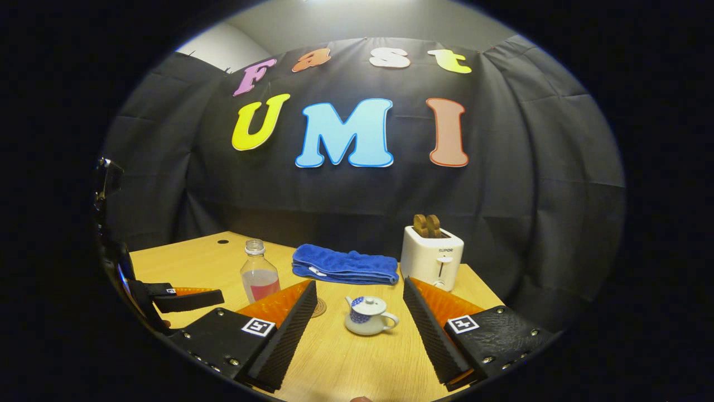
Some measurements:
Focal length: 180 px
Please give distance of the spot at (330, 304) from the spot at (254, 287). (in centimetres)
roughly 21.2 centimetres

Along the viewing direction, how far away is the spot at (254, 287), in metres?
roughly 0.198 metres

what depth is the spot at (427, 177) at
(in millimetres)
roughly 569 millimetres

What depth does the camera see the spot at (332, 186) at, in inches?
roughly 24.1 inches

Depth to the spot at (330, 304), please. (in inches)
roughly 13.7 inches

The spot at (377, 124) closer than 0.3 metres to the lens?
no

